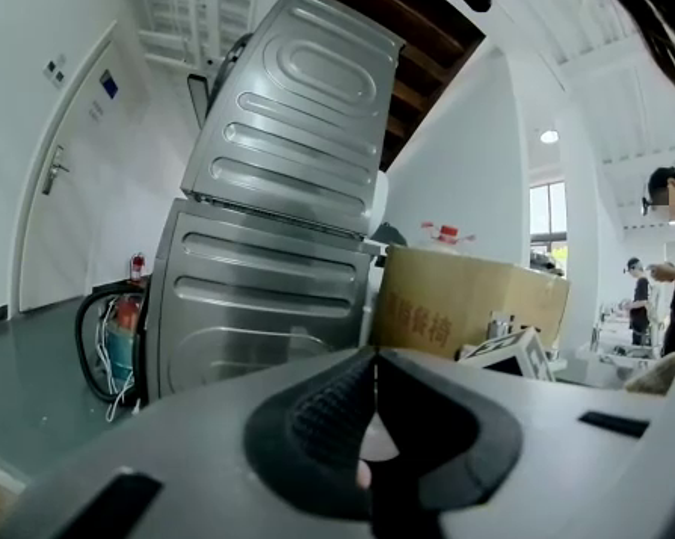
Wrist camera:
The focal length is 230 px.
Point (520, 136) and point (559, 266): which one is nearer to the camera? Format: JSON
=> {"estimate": "point (520, 136)"}
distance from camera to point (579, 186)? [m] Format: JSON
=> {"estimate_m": 1.084}
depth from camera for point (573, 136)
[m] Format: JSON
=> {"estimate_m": 1.055}
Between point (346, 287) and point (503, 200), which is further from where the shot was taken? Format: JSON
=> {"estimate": "point (503, 200)"}
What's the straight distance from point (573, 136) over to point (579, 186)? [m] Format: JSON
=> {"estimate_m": 0.461}
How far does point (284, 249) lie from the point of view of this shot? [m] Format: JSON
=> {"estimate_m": 0.530}
